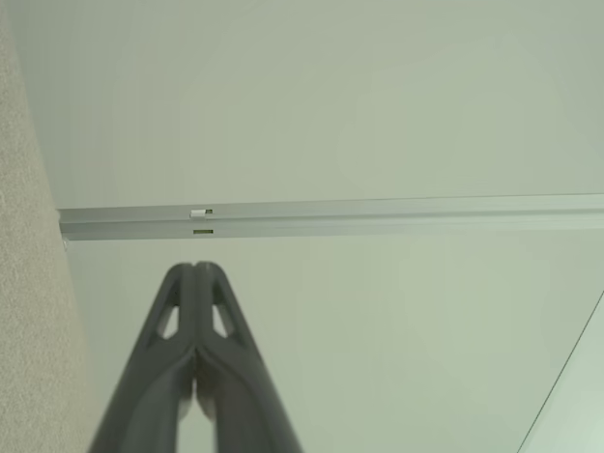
Range to the spot at pixel [309, 314]? Answer: I'd estimate 792 millimeters.
Quick one: the spot at pixel [184, 185] or the spot at pixel [339, 379], which is farther out from the camera? Answer: The spot at pixel [339, 379] is farther.
What's the camera's distance to the spot at pixel [129, 93]? Answer: Depth: 583 millimeters.
If you stretched a string from the spot at pixel [129, 93] straight to the spot at pixel [449, 64], how long would it be? Answer: The distance is about 384 millimeters.
How far does the spot at pixel [20, 310] lie from the point of view of this shot? Answer: 279 millimeters.
Depth reading at the spot at pixel [449, 64]? Answer: That's 605 millimeters.
camera to the spot at pixel [142, 131] distance pls Answer: 609 millimeters.
